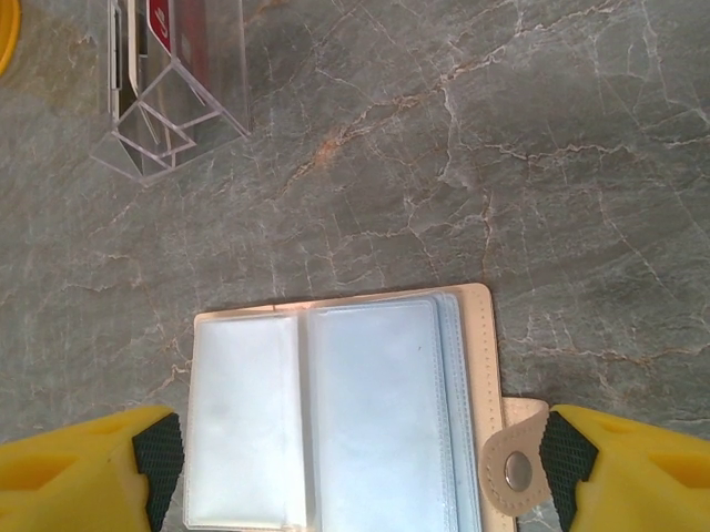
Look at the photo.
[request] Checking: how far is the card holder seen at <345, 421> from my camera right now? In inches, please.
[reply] 7.0 in
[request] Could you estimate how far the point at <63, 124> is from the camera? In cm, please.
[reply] 35.0 cm
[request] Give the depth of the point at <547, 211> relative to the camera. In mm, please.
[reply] 153 mm
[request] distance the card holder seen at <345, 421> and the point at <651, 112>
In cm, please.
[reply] 15.7 cm
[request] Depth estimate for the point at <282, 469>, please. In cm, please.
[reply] 19.1 cm
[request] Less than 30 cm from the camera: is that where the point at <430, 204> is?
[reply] Yes
